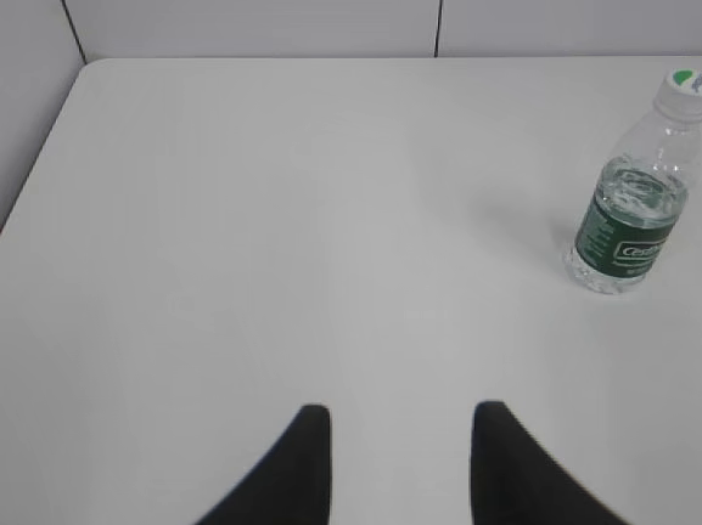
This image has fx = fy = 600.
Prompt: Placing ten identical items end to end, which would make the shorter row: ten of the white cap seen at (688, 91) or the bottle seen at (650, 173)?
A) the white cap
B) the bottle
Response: A

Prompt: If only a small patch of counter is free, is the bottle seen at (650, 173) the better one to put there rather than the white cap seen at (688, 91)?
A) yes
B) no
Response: B

